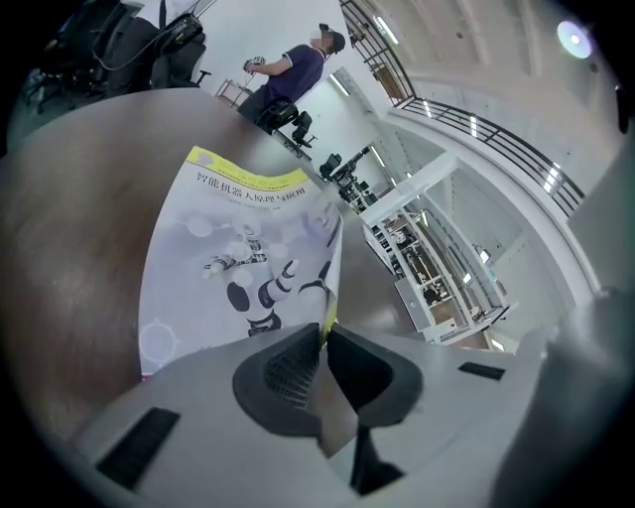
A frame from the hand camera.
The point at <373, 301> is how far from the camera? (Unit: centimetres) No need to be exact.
about 38 cm
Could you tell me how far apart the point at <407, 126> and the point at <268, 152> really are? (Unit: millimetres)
about 3773 mm
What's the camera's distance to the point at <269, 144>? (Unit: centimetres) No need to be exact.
about 44 cm
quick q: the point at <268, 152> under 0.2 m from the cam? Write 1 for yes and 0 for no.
0
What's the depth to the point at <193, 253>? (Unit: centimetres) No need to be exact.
about 10 cm
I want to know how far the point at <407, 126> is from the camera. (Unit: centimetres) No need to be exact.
about 242 cm
